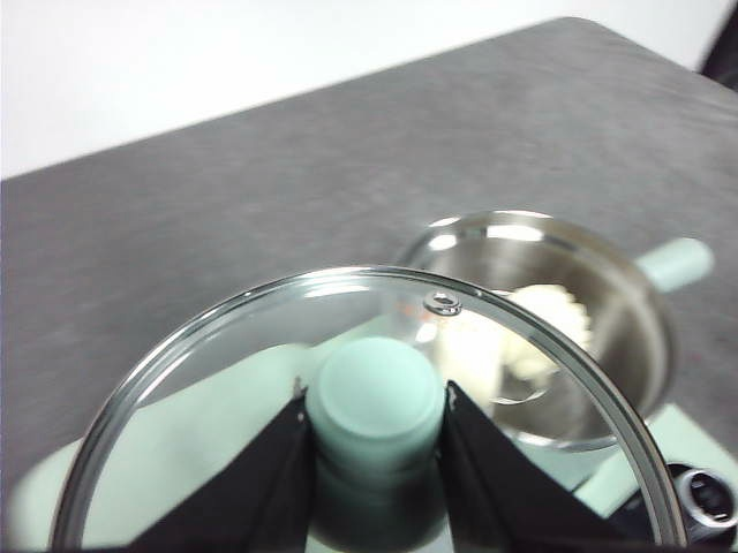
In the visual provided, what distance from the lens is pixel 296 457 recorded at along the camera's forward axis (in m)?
0.090

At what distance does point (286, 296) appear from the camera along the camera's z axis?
179 millimetres

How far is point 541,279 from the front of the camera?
34.3 centimetres

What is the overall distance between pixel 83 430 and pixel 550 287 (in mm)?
333

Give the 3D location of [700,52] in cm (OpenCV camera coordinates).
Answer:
(75.5, -52.7, 122.7)

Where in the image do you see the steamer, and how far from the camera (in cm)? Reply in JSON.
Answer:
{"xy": [645, 311], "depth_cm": 29.9}

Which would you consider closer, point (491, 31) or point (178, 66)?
point (178, 66)

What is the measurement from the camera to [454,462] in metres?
0.092

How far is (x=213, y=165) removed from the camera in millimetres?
571

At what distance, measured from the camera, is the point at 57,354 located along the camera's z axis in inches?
15.86

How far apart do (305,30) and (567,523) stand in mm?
657

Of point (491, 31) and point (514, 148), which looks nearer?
point (514, 148)

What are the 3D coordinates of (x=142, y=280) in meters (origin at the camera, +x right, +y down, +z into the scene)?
(-0.204, 0.003, 0.457)

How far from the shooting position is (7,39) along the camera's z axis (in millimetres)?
454

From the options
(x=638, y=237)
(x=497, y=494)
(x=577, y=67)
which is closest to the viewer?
(x=497, y=494)

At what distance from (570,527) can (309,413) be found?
5.2cm

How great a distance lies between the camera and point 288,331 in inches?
6.81

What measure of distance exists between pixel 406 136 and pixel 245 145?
19.1cm
